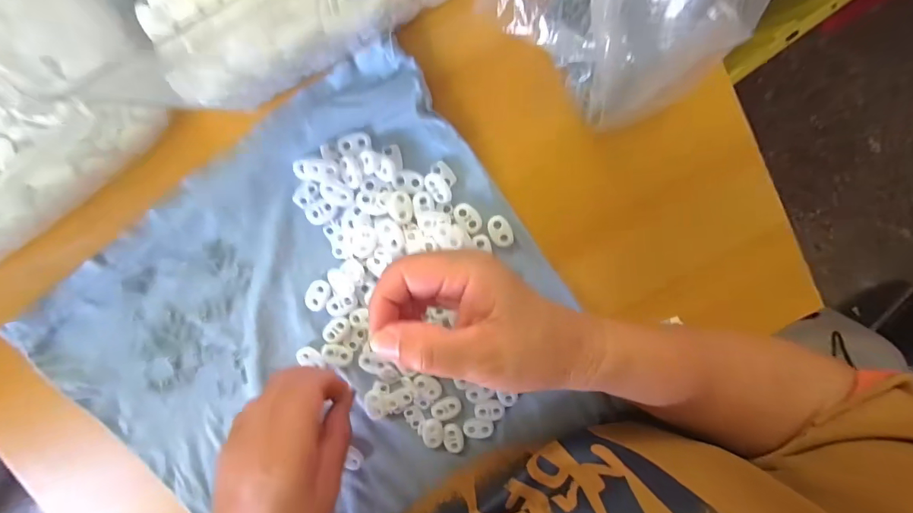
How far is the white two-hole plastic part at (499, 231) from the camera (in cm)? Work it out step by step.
Endpoints: (500, 215), (500, 247)
True size: about 2.2 cm
Size in pixels = 247 - 215 = 32 px
Focal length: about 440 px
Distance from the camera = focal length * true size / size in pixels = 440 * 2.2 / 32 = 30.3 cm
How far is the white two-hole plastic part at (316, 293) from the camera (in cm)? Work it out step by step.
Endpoints: (327, 281), (309, 309)
True size: about 2.3 cm
Size in pixels = sqrt((327 - 309)^2 + (309 - 281)^2) = 33 px
Distance from the camera = focal length * true size / size in pixels = 440 * 2.3 / 33 = 30.7 cm
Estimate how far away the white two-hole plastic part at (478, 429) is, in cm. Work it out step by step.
Endpoints: (462, 427), (494, 427)
True size: about 2.4 cm
Size in pixels = 494 - 462 = 32 px
Distance from the camera = focal length * true size / size in pixels = 440 * 2.4 / 32 = 33.0 cm
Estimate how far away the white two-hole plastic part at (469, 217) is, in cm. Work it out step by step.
Endpoints: (455, 206), (481, 228)
True size: about 2.3 cm
Size in pixels = sqrt((481 - 455)^2 + (228 - 206)^2) = 34 px
Distance from the camera = focal length * true size / size in pixels = 440 * 2.3 / 34 = 29.8 cm
